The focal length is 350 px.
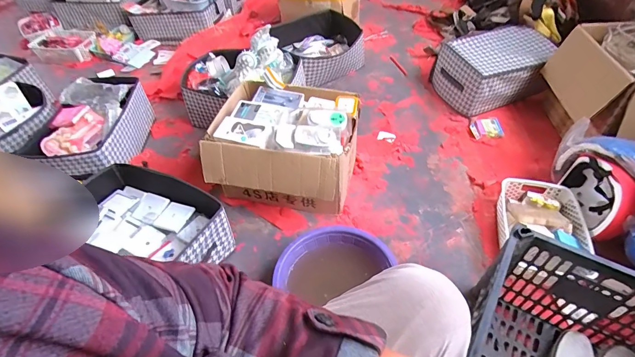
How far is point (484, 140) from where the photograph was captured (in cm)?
127.5

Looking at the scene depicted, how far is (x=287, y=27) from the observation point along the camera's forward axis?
62.93 inches

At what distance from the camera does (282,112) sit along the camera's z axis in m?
0.974

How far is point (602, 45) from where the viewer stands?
1134 millimetres

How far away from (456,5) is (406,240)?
181.3 centimetres

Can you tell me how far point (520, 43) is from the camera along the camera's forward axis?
54.06 inches

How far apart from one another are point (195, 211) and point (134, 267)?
31.33 inches

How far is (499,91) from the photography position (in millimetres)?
1334

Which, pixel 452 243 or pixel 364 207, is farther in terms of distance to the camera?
pixel 364 207

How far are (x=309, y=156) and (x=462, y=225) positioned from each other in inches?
20.37

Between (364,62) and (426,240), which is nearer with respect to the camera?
(426,240)

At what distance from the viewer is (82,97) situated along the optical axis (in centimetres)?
137.7

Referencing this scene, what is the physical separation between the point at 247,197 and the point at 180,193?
0.202 meters

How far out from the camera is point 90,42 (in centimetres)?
209.6

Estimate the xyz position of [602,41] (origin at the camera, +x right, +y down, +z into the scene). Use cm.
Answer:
(93.0, -45.0, 113.8)

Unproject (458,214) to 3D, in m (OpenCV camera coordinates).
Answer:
(0.431, 0.110, 1.062)

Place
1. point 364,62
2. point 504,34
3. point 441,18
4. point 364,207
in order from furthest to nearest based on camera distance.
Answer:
point 441,18 > point 364,62 > point 504,34 > point 364,207

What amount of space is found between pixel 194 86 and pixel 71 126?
45.6 centimetres

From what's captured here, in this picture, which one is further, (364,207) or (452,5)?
(452,5)

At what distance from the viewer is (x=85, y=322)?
0.164 m

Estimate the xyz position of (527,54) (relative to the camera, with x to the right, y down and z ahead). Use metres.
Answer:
(0.790, -0.468, 1.313)

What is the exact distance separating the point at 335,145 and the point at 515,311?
60.1 centimetres

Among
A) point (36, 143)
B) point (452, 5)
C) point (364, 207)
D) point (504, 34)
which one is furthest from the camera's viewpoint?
point (452, 5)
